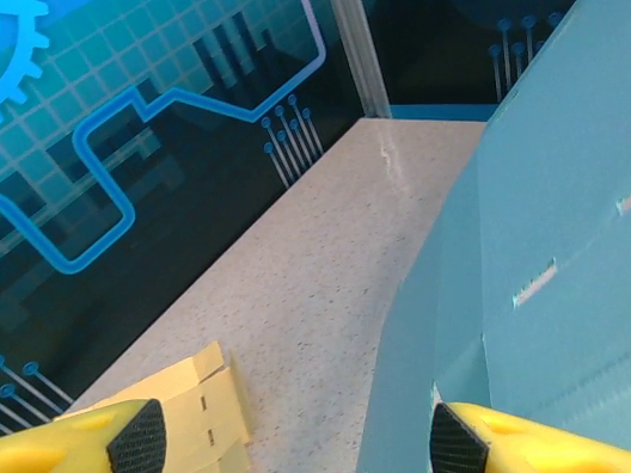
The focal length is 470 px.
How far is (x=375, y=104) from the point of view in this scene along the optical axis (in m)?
0.980

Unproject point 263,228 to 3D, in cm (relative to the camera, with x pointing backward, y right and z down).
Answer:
(-79.3, -8.9, -1.3)

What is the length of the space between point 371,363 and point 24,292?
1.442 feet

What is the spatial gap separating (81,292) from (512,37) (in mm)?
751

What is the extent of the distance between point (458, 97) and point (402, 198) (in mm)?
292

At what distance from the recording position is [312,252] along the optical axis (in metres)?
0.700

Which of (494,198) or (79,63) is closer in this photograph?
(494,198)

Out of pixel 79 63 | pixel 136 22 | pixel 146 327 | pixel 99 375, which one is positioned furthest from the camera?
pixel 146 327

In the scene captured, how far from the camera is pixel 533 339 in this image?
0.474ft

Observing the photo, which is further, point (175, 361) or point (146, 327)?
point (146, 327)

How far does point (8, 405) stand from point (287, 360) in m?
0.370

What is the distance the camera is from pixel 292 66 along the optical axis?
32.65 inches

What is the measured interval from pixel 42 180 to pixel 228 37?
35.5 cm

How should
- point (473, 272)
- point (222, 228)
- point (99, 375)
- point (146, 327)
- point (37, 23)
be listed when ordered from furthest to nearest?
point (222, 228) → point (146, 327) → point (99, 375) → point (37, 23) → point (473, 272)

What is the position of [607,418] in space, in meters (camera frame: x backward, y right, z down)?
(-0.111, 0.069, 0.043)

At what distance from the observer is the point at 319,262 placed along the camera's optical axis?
2.219 ft

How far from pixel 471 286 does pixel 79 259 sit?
22.15 inches

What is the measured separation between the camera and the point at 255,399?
533 mm

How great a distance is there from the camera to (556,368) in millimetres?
130

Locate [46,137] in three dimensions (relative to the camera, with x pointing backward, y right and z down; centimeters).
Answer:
(-55.8, -33.2, -12.2)

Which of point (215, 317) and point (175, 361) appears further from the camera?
point (215, 317)

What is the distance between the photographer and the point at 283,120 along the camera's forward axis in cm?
83.8

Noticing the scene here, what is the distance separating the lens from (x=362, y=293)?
1.975 feet
